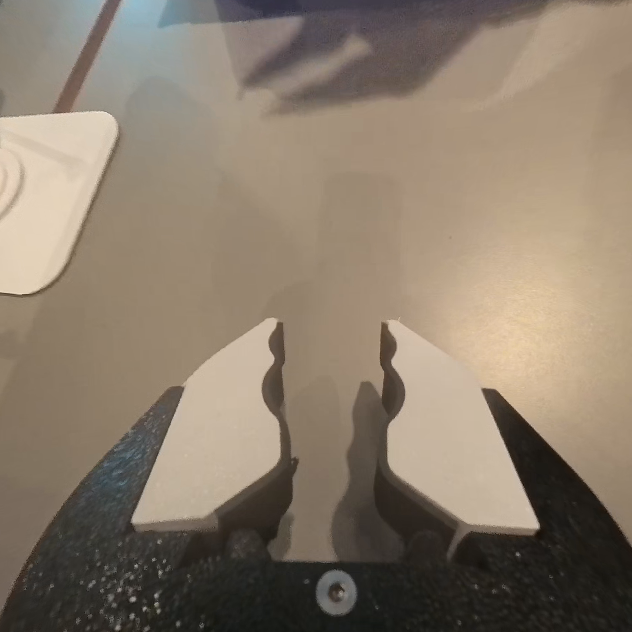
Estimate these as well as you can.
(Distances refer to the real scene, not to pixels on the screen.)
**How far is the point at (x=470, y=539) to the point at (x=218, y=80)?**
Roughly 35.4 centimetres in a straight line.

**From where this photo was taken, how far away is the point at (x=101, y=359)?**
About 23.3 centimetres from the camera.

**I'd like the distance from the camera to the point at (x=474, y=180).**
About 21.5 centimetres from the camera.

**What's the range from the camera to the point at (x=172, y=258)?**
Estimated at 25.0 centimetres.

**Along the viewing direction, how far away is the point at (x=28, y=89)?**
I'd say 37.1 centimetres.

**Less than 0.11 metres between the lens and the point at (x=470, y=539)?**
yep

